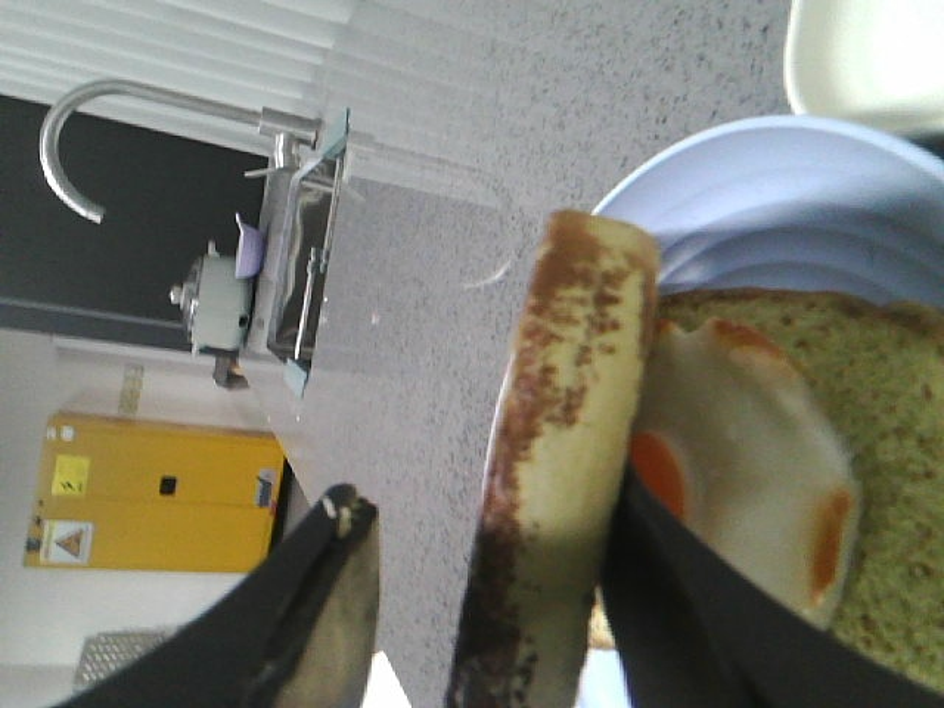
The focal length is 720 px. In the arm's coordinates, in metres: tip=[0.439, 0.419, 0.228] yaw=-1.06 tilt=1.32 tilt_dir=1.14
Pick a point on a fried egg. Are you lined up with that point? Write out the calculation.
Fried egg: at (738, 457)
Spot straight below the gripper: (810, 571)
Error right in the picture ≈ -0.010 m
Error up in the picture ≈ 0.026 m
Picture right, in the arm's axes = (cos(yaw), sin(yaw)) = (cos(-1.06), sin(-1.06)) = (0.489, -0.872)
Picture up, in the arm's axes = (-sin(yaw), cos(yaw)) = (0.872, 0.489)
Move = error right × picture right + error up × picture up = -0.010 × (0.489, -0.872) + 0.026 × (0.872, 0.489) = (0.018, 0.021) m
Goal = tip + move = (0.439, 0.419) + (0.018, 0.021) = (0.457, 0.440) m
Length of the move = √(0.018² + 0.021²) = 0.028 m
Lined up (within 0.02 m)? 0.028 ≥ 0.02, so no
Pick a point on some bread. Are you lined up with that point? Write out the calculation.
Bread: at (568, 441)
Spot straight below the gripper: (810, 571)
Error right in the picture ≈ 0.031 m (measured in the arm's xy plane; from this camera angle, the point appears left of the landing spot)
Error up in the picture ≈ 0.003 m
Picture right, in the arm's axes = (cos(yaw), sin(yaw)) = (cos(-1.06), sin(-1.06)) = (0.489, -0.872)
Picture up, in the arm's axes = (-sin(yaw), cos(yaw)) = (0.872, 0.489)
Move = error right × picture right + error up × picture up = 0.031 × (0.489, -0.872) + 0.003 × (0.872, 0.489) = (0.018, -0.026) m
Goal = tip + move = (0.439, 0.419) + (0.018, -0.026) = (0.457, 0.393) m
Length of the move = √(0.018² + (-0.026)²) = 0.032 m
Lined up (within 0.02 m)? 0.032 ≥ 0.02, so no
